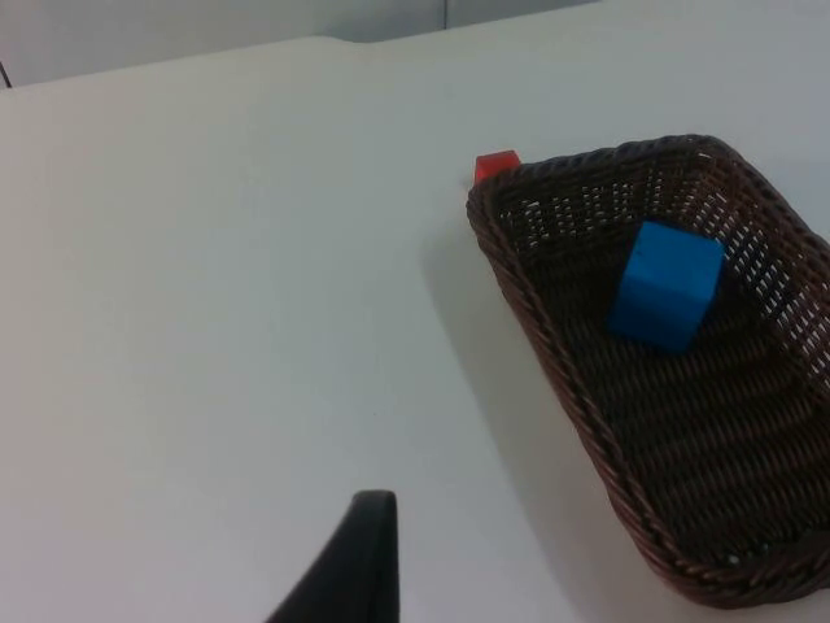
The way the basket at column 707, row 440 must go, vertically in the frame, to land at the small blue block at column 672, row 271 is up.
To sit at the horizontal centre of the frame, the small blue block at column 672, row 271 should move left.
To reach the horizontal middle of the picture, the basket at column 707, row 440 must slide left.
